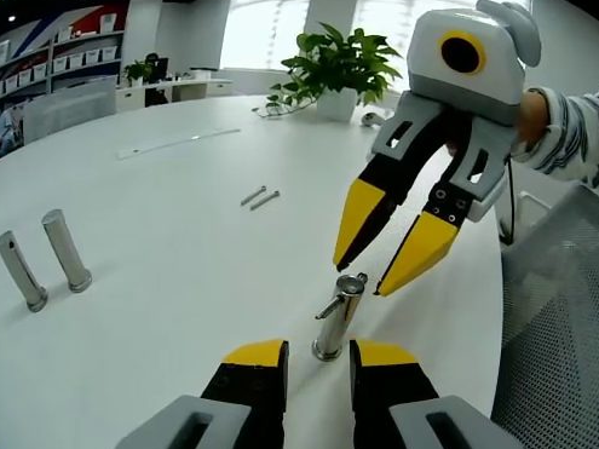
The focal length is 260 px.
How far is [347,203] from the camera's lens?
13.6 centimetres

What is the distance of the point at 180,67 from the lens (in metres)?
3.91

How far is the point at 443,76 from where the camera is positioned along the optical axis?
0.12 meters

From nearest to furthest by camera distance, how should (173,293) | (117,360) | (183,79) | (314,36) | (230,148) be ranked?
(117,360)
(173,293)
(230,148)
(314,36)
(183,79)

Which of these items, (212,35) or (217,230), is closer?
(217,230)

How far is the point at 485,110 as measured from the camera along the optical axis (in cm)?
11.4

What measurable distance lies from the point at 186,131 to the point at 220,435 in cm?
59.8

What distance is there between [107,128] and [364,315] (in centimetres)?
78.3

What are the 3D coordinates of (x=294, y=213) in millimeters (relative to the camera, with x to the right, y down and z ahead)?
(-5, -12, 283)

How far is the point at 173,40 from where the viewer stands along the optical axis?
3.62m

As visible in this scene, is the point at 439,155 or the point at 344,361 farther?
the point at 439,155

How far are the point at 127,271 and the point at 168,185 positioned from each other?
15.6 centimetres

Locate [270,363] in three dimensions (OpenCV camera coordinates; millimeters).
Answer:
(-11, 50, 83)

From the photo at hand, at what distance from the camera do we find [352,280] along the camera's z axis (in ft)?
0.42

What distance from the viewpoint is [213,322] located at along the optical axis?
155 mm

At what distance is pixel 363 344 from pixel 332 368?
5.6 cm

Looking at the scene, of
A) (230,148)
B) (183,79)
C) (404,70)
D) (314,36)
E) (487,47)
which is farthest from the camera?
(183,79)

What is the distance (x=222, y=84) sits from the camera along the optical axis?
108.66 inches

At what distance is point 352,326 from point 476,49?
7.55 inches

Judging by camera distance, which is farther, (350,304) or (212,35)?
(212,35)

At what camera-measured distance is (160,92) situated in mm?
3058

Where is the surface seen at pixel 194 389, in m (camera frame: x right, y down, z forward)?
(-0.061, 0.092, 0.114)

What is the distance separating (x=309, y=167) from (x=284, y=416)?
1.171 ft
